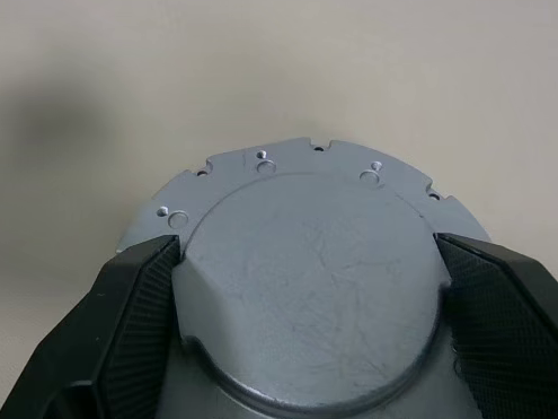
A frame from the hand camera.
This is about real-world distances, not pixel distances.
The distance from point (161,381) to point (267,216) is 4 centimetres.
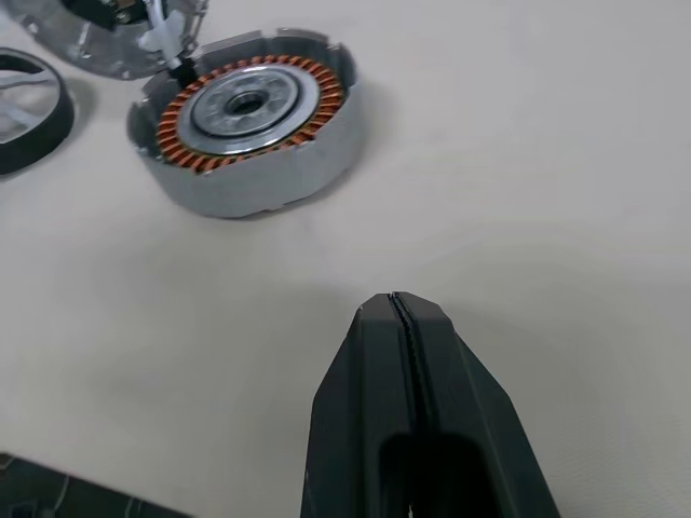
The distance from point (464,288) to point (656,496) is 7 centimetres.
